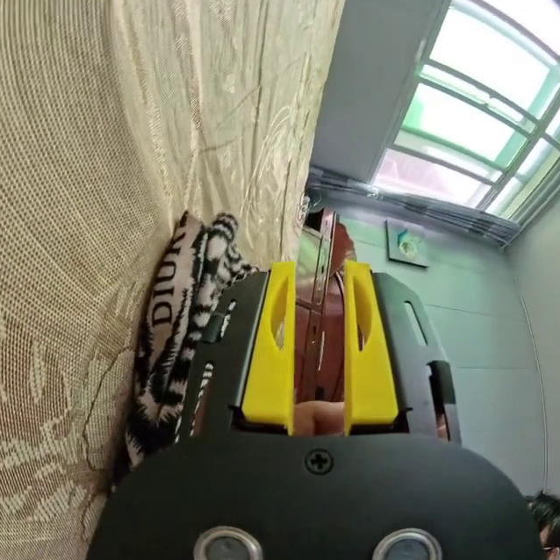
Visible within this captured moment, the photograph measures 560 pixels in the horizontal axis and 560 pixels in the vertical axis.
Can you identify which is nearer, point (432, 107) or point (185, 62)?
point (185, 62)

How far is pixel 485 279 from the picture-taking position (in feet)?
7.950

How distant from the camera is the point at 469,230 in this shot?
2701 mm

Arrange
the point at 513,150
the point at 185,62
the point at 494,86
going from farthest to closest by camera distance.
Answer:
the point at 513,150
the point at 494,86
the point at 185,62

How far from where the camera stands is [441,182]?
8.404ft

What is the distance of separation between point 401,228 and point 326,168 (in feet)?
3.821

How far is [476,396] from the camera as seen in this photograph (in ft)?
5.697

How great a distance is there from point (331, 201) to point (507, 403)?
120.06 inches

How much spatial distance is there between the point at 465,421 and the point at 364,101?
312.8 cm

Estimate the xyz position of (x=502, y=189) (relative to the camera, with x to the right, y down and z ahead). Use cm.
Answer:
(288.0, -119.5, 226.3)

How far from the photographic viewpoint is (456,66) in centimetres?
139.1

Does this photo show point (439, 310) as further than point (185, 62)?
Yes

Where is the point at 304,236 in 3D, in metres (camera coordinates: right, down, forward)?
(0.226, -0.415, 2.349)

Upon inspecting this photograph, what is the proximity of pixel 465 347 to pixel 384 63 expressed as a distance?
9.200ft

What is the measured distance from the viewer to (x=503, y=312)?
2.196 m

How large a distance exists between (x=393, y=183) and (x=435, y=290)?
144.9 centimetres

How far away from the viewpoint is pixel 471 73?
1.385m

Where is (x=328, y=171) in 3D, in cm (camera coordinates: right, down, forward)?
(53.7, -125.1, 266.6)

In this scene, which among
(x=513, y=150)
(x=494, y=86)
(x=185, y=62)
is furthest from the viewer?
(x=513, y=150)

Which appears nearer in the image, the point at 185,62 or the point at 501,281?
the point at 185,62

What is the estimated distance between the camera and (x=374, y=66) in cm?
154.2

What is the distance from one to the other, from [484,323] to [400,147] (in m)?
2.220

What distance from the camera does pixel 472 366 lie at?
188.8cm
